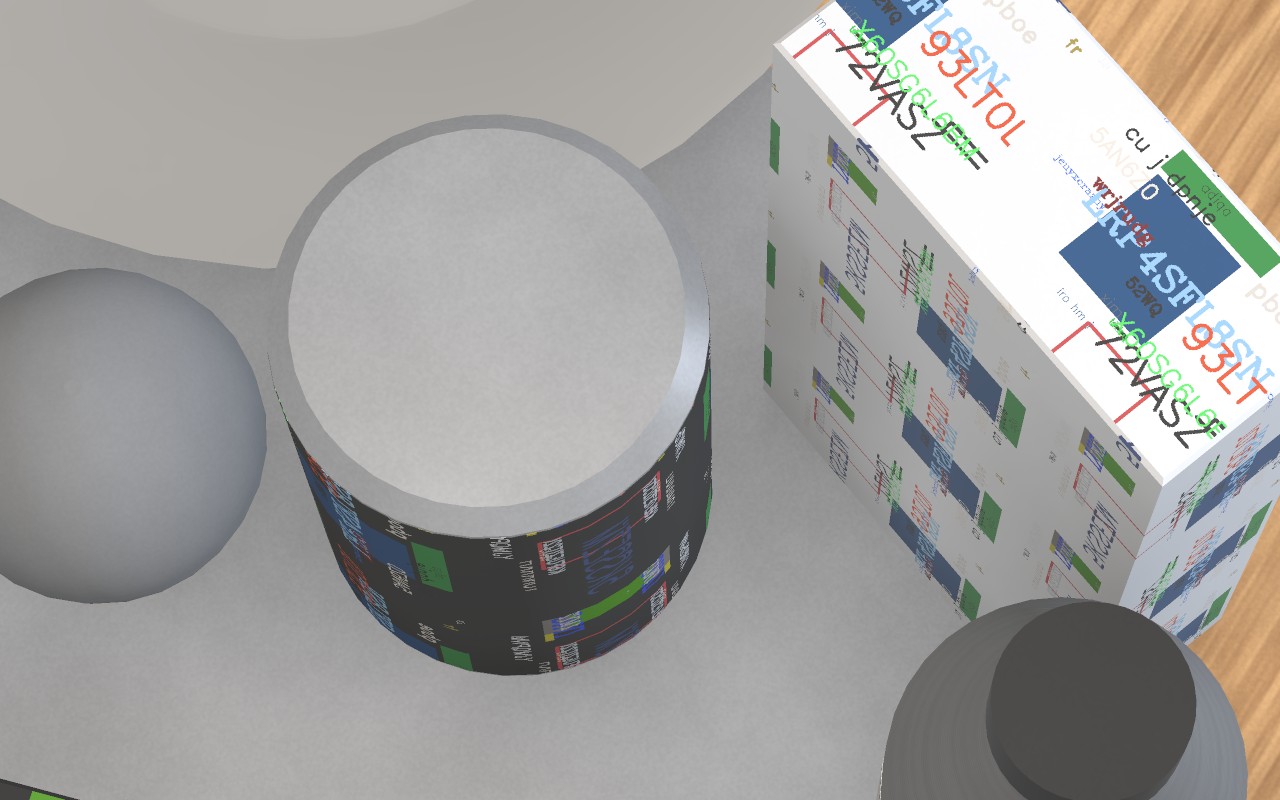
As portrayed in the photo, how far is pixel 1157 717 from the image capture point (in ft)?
2.015

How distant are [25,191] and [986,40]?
0.792ft

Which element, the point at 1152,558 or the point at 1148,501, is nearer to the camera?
the point at 1148,501

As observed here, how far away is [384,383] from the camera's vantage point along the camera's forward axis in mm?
695

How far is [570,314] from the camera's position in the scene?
2.290 ft

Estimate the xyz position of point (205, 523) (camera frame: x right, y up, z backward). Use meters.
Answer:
(-0.078, -0.022, -0.760)

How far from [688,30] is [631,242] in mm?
123

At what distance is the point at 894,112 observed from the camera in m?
0.631

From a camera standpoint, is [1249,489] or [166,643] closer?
[1249,489]

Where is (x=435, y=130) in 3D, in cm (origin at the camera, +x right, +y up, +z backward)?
(-3.4, 4.5, -70.9)

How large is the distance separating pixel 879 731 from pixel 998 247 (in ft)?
0.607

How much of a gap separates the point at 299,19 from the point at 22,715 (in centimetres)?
14.7

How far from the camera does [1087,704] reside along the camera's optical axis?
0.615 metres

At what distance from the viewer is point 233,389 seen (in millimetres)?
762

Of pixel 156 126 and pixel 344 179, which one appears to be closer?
pixel 344 179

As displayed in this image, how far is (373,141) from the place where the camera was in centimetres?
81.2

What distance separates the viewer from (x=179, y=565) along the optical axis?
764 mm
